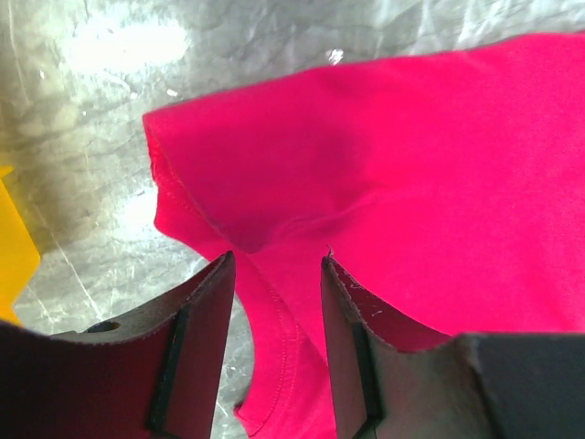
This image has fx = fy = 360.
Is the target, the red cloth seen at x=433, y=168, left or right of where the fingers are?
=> right
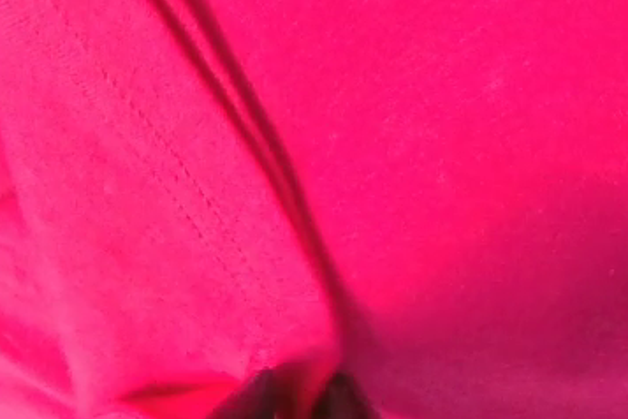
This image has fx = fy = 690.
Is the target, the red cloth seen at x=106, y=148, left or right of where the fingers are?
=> left
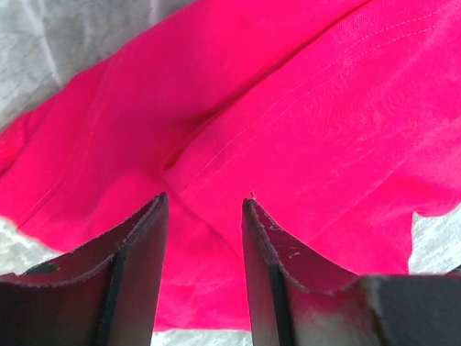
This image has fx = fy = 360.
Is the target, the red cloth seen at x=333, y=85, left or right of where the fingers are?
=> right
